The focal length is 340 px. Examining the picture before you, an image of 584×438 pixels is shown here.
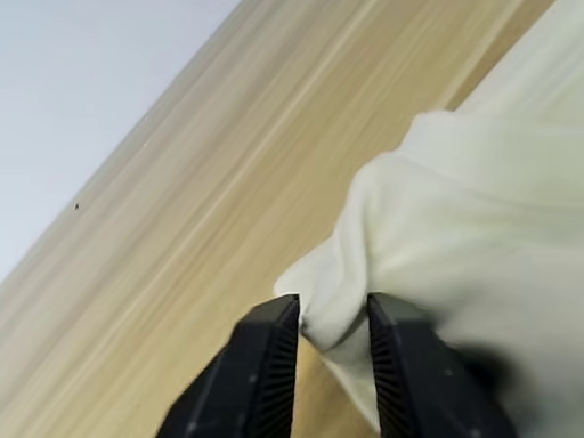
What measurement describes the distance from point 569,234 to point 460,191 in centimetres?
3.4

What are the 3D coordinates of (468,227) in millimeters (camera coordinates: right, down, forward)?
(52, 2, 99)

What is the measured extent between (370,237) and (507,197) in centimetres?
4.4

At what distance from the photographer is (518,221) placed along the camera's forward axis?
99 millimetres

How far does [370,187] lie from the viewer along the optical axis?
110mm

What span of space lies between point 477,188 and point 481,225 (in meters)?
0.012

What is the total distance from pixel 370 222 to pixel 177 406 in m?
0.071

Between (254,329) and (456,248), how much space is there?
2.49 inches

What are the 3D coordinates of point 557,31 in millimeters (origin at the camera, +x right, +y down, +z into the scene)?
(101, -71, 132)

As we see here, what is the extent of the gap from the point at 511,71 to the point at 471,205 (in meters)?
0.069

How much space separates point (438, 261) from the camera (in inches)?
3.81

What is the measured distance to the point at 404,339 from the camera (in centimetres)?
6.4

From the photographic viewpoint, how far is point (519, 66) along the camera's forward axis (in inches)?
5.22

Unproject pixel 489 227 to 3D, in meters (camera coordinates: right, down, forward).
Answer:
(0.059, 0.002, 0.098)

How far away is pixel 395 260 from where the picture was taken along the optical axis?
0.099m

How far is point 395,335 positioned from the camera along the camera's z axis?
0.217 feet

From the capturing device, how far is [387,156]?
0.119 metres

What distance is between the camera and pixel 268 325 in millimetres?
74
